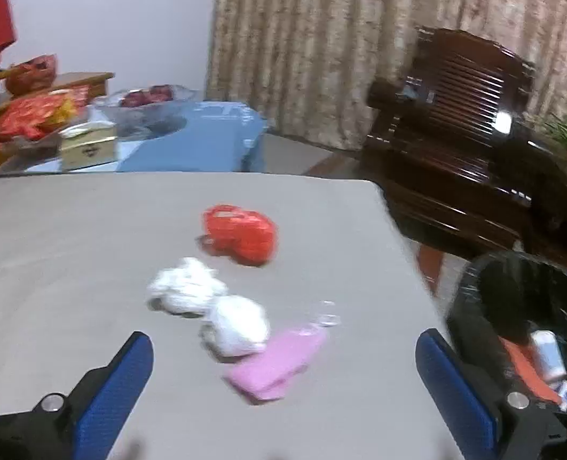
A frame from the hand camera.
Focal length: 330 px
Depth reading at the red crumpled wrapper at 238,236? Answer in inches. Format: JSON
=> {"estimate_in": 14.1}
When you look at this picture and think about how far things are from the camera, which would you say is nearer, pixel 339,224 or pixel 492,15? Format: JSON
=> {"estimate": "pixel 339,224"}
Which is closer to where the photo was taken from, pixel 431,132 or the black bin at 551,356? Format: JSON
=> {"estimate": "black bin at 551,356"}
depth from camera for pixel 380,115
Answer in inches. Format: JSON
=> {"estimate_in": 52.4}
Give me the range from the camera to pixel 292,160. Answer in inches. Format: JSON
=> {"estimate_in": 77.6}
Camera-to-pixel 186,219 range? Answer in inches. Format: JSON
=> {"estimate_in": 17.2}
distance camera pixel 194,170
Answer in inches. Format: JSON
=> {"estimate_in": 22.6}
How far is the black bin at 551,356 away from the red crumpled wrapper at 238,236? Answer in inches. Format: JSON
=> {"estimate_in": 18.4}
